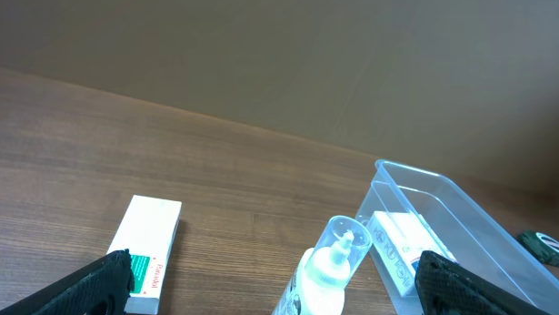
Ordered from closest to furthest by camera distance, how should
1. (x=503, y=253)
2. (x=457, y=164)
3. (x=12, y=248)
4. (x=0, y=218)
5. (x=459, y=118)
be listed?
1. (x=12, y=248)
2. (x=0, y=218)
3. (x=503, y=253)
4. (x=459, y=118)
5. (x=457, y=164)

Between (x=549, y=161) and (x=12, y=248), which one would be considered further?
(x=549, y=161)

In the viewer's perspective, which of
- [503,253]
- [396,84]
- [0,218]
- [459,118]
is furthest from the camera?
[459,118]

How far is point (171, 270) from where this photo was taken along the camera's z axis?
0.277 metres

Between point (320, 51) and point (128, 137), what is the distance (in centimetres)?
37.0

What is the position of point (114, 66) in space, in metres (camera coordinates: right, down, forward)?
(-0.300, -0.164, 0.528)

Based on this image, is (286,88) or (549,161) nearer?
(286,88)

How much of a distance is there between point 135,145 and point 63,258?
210mm

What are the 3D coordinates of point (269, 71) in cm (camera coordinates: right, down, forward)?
(-2.0, -16.5, 57.0)

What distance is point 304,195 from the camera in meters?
0.461

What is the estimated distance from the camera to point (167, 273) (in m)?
0.273

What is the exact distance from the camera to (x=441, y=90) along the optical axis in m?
0.637

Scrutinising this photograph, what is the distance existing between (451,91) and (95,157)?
68.1 centimetres

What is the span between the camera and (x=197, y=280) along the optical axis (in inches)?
10.89

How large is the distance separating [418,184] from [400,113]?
0.271 m

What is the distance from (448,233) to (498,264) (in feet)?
0.236

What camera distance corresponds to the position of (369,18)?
1.775 ft

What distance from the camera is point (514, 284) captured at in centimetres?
31.8

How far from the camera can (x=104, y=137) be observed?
42.3 centimetres

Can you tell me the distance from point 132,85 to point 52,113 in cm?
15.0

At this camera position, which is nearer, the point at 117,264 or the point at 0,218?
the point at 117,264

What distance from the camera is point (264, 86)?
58.4 centimetres

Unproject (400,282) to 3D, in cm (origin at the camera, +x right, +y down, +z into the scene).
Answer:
(13.1, 13.6, 31.9)
